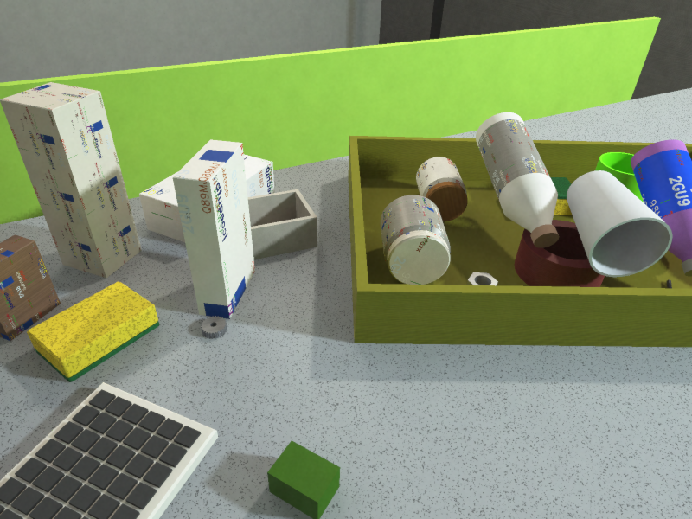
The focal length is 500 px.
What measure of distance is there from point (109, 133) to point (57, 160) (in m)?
0.07

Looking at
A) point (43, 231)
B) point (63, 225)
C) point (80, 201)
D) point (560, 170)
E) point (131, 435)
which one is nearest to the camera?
point (131, 435)

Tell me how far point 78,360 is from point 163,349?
8.1 centimetres

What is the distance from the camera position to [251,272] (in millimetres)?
629

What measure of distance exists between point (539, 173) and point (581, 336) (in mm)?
209

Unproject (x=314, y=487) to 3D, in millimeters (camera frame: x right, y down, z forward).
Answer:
(-24, 175, 382)

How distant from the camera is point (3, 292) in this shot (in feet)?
1.67

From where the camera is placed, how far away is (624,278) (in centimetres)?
65.2

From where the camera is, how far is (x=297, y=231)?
2.181 feet

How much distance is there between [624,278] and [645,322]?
132 millimetres

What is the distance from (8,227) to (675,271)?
92.7 centimetres

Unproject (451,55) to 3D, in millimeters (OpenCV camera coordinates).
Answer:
(245, -471, 1149)

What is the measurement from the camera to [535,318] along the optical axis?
528 millimetres

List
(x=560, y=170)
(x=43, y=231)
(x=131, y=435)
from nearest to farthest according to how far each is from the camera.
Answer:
(x=131, y=435), (x=43, y=231), (x=560, y=170)

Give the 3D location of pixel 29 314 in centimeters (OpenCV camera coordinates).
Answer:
(-34.8, 6.0, 54.7)

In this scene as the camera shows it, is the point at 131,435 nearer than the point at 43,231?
Yes

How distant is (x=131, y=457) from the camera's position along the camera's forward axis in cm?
41.2

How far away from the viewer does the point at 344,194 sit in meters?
0.82

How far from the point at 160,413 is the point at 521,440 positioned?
0.33 metres

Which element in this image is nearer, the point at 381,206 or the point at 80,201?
the point at 80,201

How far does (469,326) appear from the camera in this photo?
1.750 feet

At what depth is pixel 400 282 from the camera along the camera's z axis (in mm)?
630
